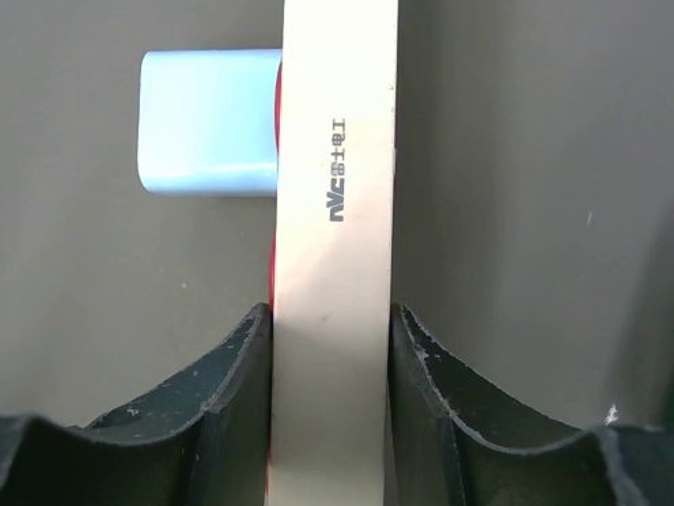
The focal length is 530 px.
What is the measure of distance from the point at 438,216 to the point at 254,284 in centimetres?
6.6

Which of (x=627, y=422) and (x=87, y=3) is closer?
(x=627, y=422)

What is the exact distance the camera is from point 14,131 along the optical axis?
21.1 centimetres

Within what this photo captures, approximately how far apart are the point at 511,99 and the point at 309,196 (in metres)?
0.079

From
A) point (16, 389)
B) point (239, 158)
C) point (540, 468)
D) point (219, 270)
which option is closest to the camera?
point (540, 468)

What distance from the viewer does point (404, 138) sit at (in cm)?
17.2

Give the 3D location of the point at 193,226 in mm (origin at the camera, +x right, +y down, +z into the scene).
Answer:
(-51, -9, 190)

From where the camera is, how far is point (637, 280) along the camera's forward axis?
0.503 feet

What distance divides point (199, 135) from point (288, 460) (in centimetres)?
8.9

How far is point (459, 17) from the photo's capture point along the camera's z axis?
0.168 metres

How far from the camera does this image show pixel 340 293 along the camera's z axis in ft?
0.412

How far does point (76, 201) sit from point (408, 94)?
130 millimetres

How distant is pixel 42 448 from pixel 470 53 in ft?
0.536

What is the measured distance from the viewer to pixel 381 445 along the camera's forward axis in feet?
0.414

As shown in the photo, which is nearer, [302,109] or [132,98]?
[302,109]

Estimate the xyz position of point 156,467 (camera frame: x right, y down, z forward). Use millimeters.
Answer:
(-17, 20, 50)

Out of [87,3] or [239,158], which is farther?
[87,3]

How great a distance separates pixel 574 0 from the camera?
0.159 metres

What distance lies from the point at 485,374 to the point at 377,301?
0.060 metres

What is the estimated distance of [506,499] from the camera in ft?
0.164

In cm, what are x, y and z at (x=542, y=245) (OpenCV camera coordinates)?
(6.3, -0.2, 16.0)

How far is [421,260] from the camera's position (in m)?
0.170

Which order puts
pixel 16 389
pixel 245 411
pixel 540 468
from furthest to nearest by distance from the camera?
1. pixel 16 389
2. pixel 245 411
3. pixel 540 468
